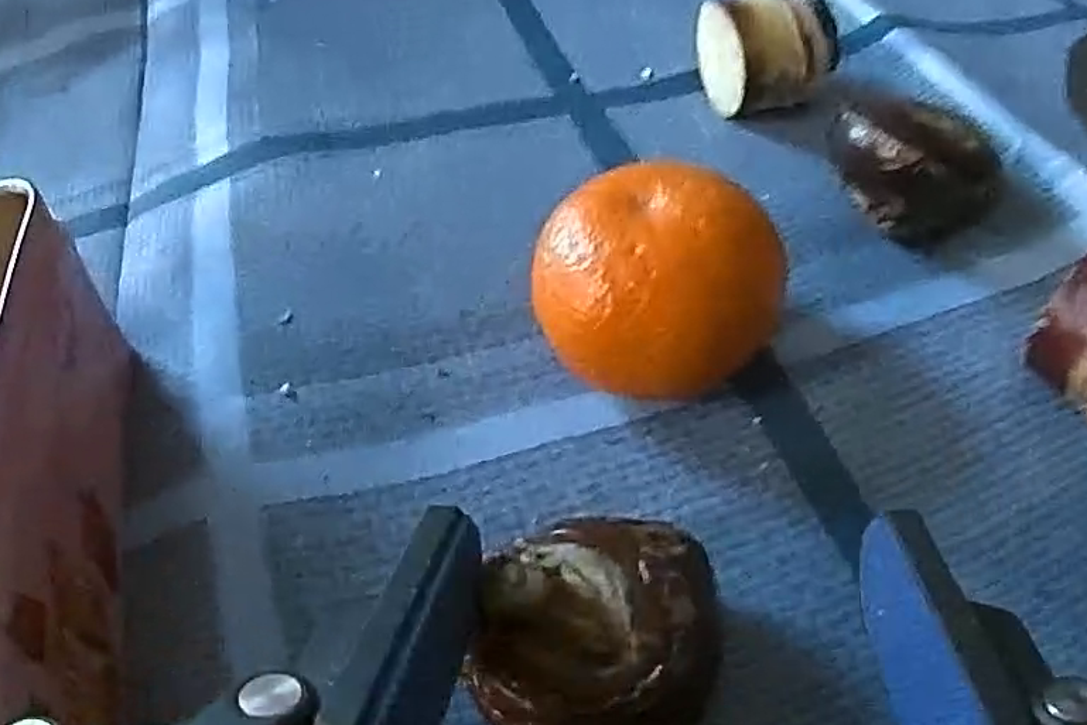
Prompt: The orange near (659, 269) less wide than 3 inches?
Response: yes

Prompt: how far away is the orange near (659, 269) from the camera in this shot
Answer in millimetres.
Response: 150 millimetres

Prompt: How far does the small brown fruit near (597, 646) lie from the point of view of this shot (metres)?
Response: 0.104 metres

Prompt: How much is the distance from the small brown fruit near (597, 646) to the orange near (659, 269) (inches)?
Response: 2.7 inches

